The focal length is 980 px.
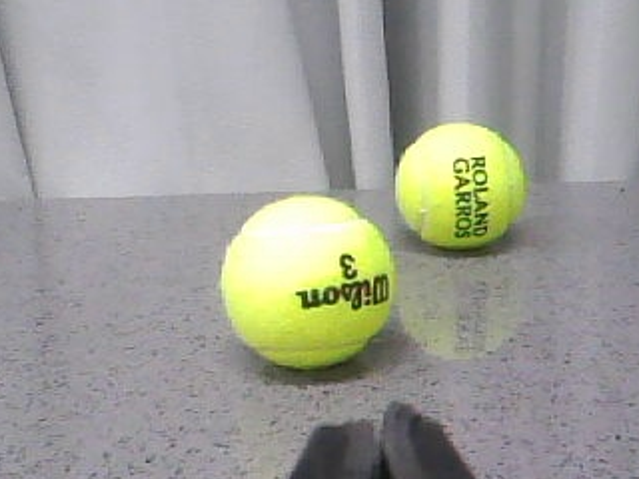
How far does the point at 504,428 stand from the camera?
334mm

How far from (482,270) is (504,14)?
0.724 ft

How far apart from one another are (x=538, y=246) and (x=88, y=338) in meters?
0.238

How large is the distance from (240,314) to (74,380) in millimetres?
76

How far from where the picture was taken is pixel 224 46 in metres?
0.633

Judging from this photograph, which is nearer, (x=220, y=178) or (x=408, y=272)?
(x=408, y=272)

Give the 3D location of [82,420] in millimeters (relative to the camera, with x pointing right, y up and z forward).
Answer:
(-86, -66, 361)

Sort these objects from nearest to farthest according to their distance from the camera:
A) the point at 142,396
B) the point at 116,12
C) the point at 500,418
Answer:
the point at 500,418 < the point at 142,396 < the point at 116,12

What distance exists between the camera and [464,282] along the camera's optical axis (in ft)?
1.558

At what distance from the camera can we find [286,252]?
1.180 feet

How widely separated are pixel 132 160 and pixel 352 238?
1.079 ft

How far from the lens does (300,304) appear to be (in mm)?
356

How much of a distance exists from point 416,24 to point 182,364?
13.05 inches

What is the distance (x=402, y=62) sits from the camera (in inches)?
25.74

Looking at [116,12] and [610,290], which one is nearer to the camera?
[610,290]

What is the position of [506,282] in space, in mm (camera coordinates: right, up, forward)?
(91, -21, 471)

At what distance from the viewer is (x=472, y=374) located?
0.377 metres

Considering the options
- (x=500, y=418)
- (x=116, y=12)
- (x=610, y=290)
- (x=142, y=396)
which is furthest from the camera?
(x=116, y=12)

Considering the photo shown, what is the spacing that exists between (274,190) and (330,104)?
6.9cm

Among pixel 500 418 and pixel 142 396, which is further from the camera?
pixel 142 396

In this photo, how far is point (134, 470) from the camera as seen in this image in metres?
0.324

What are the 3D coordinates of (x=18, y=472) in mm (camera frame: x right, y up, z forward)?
(-98, -77, 328)

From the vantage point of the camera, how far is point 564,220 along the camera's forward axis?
568 millimetres
